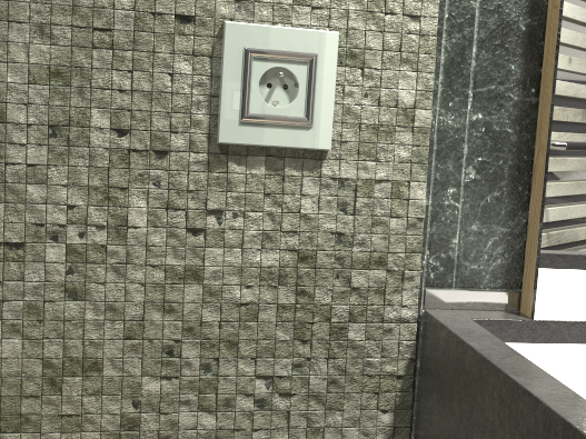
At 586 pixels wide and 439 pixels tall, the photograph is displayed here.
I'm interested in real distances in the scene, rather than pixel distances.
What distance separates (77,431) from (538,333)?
1.70ft

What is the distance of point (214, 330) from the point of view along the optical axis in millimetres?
1078

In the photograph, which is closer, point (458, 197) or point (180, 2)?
point (180, 2)

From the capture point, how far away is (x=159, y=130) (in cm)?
104

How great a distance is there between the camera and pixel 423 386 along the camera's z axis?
3.61 ft

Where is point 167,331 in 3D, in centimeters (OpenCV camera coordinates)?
(-13, 12, 107)

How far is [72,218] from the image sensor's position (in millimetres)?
1041

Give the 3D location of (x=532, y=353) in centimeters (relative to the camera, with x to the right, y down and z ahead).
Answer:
(26, 15, 104)

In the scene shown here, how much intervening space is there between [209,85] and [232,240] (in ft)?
0.56

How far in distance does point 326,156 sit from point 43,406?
1.32 feet

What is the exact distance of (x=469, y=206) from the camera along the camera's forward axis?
1.11 meters

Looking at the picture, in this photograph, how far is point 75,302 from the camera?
105cm

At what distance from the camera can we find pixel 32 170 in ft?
3.38

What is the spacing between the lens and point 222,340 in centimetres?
108

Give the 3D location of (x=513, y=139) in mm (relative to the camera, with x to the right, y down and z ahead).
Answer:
(255, -93, 1104)

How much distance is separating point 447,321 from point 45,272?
1.41 feet

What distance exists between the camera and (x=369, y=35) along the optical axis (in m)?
1.06

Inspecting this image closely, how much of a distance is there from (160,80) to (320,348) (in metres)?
0.34

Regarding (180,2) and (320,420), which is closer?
(180,2)

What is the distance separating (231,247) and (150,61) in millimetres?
215
